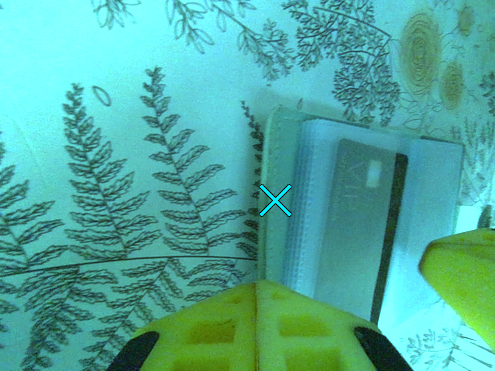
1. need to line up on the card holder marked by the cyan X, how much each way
0.7 cm right / 2.2 cm up.
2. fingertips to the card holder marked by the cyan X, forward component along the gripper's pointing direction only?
2.2 cm.
